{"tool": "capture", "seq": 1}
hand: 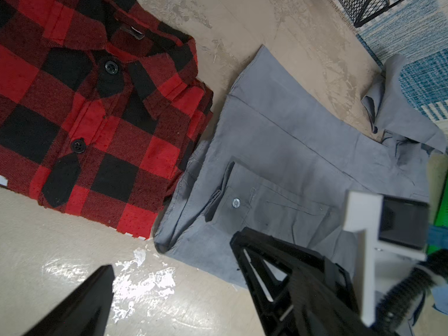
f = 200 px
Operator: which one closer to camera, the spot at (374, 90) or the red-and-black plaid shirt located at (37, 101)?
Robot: The red-and-black plaid shirt located at (37, 101).
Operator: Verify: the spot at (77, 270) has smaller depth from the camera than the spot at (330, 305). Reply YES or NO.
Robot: NO.
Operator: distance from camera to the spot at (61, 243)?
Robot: ~19.9 cm.
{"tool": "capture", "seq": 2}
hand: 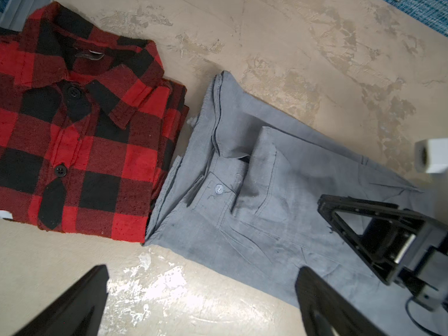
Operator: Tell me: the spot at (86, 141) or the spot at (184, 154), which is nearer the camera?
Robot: The spot at (86, 141).
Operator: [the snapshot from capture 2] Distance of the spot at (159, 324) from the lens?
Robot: ~25.0 cm.
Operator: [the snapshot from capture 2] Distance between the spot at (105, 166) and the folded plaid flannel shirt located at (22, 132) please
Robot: ~9.2 cm.
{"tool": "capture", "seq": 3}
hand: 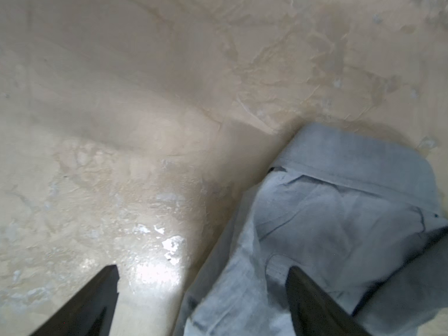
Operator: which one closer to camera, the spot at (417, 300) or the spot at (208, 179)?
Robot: The spot at (208, 179).
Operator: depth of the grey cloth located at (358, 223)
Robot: ~18.0 cm.
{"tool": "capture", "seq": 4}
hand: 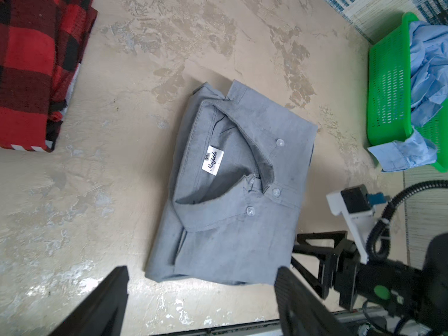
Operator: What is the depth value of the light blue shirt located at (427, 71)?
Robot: ~57.4 cm.
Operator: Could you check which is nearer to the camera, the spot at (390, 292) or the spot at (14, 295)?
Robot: The spot at (14, 295).
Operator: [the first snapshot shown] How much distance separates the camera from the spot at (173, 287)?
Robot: ~26.0 cm.
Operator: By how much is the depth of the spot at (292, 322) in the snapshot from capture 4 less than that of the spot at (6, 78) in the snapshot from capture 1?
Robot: 6.5 cm.
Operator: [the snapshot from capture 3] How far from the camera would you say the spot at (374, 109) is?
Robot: ~18.4 cm.
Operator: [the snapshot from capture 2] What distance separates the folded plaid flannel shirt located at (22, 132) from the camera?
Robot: ~18.7 cm.
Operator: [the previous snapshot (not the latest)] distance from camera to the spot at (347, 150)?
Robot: ~17.7 cm.
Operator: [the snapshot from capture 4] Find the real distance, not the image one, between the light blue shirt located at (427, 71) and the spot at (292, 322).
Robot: ~75.4 cm.
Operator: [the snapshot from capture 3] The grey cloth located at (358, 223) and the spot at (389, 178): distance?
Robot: ~4.4 cm.
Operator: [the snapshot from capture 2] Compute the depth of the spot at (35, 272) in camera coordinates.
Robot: ~21.0 cm.
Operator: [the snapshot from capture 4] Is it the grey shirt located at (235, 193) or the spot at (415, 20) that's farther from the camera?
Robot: The spot at (415, 20).
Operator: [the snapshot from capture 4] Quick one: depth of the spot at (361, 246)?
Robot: ~28.8 cm.
